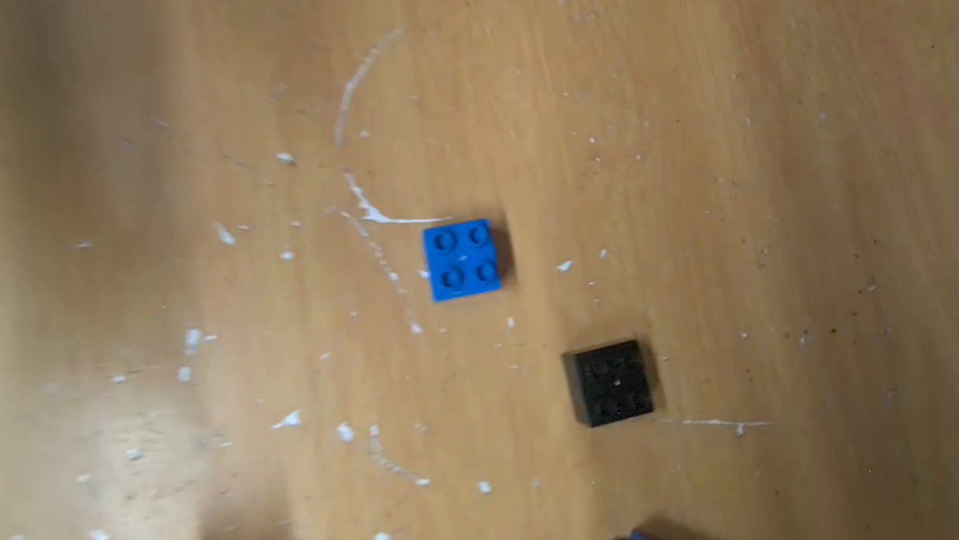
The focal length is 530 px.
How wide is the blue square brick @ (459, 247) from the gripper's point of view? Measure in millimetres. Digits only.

32

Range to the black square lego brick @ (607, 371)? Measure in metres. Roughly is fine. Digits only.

0.24

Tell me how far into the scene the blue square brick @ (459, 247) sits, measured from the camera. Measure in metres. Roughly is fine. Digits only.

0.24

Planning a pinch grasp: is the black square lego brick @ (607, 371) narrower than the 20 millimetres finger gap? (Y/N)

N

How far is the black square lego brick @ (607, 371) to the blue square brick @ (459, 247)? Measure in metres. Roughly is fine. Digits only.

0.08

